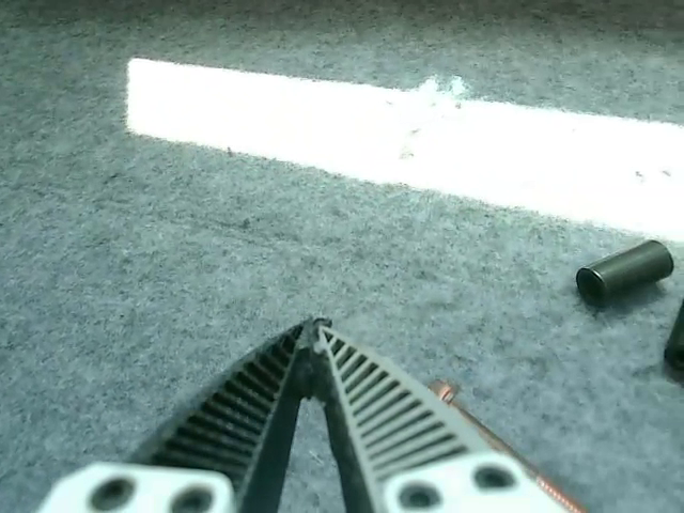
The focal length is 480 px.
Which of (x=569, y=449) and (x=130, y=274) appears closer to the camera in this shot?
(x=569, y=449)

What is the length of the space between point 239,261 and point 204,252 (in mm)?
19

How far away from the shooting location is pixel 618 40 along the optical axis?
0.310 m

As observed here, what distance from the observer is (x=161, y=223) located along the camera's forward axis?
252 millimetres

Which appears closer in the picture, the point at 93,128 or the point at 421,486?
the point at 421,486

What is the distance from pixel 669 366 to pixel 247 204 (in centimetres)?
20.3

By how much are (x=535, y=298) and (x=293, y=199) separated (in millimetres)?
128

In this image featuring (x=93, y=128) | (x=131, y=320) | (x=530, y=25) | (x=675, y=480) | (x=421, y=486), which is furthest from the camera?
(x=530, y=25)

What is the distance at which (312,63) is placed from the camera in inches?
12.63

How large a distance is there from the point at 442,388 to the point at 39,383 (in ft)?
0.558

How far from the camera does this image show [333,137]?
27.9cm

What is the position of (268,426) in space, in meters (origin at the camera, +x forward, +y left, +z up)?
(0.089, 0.013, -0.031)

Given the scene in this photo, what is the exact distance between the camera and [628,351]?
195 millimetres

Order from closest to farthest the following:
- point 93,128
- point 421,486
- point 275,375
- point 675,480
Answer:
point 421,486, point 275,375, point 675,480, point 93,128

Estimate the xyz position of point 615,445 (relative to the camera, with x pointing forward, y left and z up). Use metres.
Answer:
(0.175, -0.099, -0.069)

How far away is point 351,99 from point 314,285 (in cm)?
13.4

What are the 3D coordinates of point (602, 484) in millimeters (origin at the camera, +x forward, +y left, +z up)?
(169, -91, -80)

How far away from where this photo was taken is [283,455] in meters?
0.096

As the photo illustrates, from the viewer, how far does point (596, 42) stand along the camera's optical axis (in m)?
0.311

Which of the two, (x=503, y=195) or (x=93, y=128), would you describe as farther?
(x=93, y=128)

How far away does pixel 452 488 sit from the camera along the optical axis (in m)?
0.068

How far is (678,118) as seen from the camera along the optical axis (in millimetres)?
267

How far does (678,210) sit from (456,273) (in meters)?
0.113
